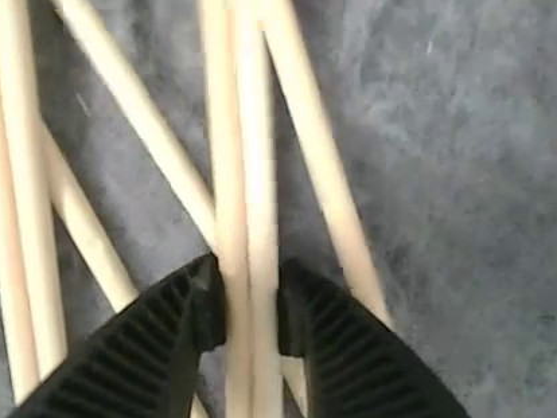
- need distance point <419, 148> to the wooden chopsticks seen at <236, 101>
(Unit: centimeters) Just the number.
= 3.6
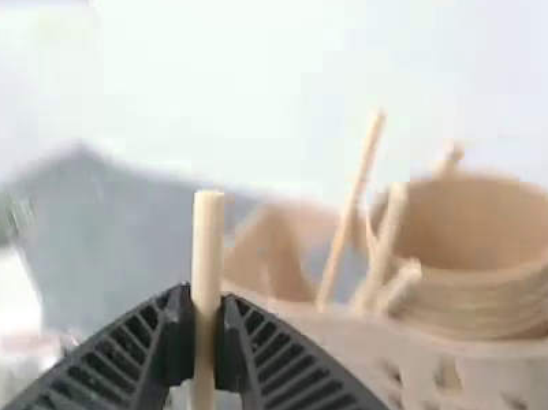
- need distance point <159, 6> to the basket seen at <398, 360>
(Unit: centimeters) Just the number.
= 47.9
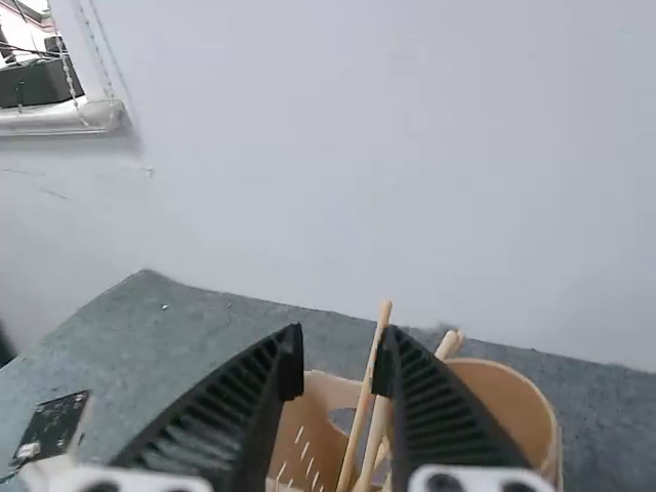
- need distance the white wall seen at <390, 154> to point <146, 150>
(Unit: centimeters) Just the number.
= 33.4
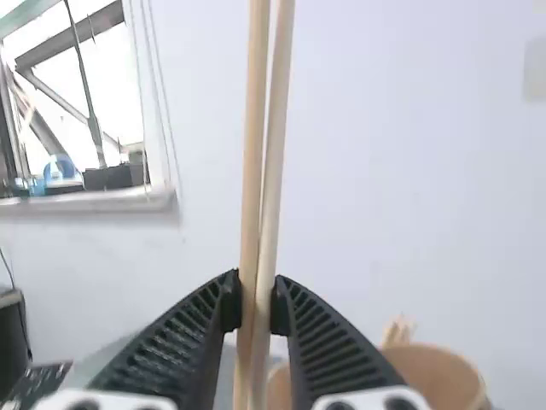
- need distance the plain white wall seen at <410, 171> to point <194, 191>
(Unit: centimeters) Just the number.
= 36.5
